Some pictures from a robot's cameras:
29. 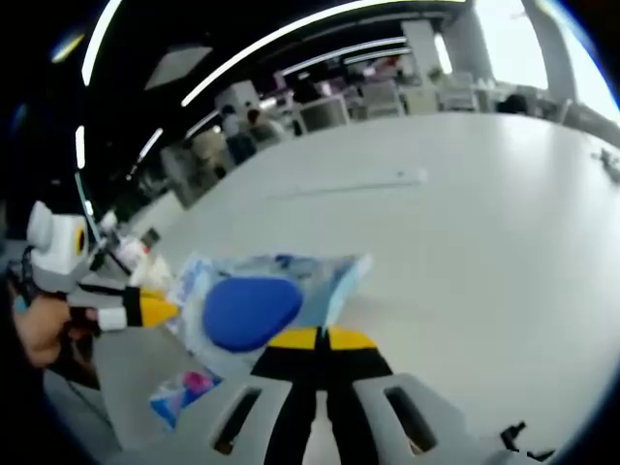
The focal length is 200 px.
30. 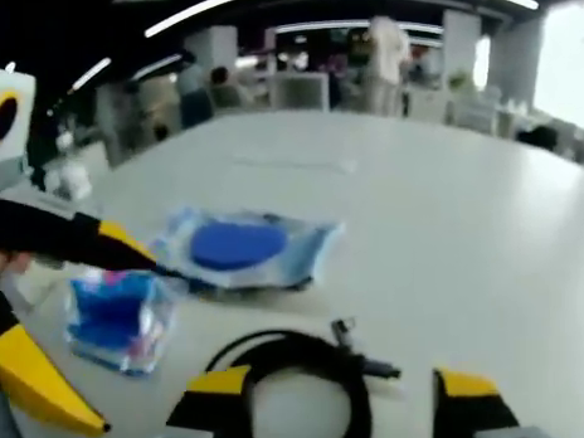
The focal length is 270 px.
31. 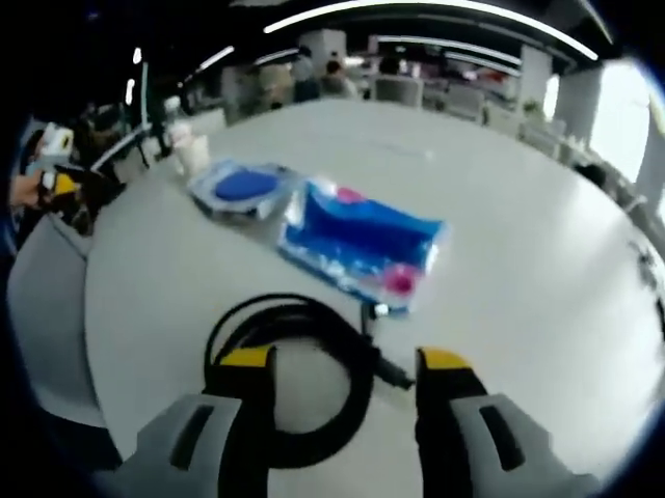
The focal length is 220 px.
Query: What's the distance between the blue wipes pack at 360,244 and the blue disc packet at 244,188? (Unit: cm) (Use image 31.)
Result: 17.7 centimeters
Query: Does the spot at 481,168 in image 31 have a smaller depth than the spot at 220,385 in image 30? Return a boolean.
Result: False
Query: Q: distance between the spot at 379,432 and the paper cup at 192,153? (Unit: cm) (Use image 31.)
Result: 43.0 centimeters
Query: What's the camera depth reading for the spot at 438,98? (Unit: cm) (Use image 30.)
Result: 242.4 centimeters
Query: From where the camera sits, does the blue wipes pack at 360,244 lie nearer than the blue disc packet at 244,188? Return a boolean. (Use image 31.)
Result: True
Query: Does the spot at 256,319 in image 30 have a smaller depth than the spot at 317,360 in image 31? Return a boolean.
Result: False
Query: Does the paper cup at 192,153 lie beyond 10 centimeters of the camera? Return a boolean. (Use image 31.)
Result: True
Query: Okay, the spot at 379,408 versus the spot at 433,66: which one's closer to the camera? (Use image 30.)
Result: The spot at 379,408
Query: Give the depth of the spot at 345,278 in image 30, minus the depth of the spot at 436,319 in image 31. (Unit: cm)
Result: 8.2 centimeters
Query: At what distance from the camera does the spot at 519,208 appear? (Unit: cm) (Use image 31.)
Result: 24.8 centimeters
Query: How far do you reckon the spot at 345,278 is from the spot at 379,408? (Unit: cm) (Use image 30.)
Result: 12.0 centimeters
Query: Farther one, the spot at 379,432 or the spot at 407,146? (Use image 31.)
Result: The spot at 407,146
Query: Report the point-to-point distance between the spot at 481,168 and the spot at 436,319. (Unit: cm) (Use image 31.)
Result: 33.8 centimeters
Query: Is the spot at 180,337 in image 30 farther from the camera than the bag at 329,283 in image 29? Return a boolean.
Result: True
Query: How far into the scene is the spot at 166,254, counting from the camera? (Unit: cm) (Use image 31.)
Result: 19.9 centimeters
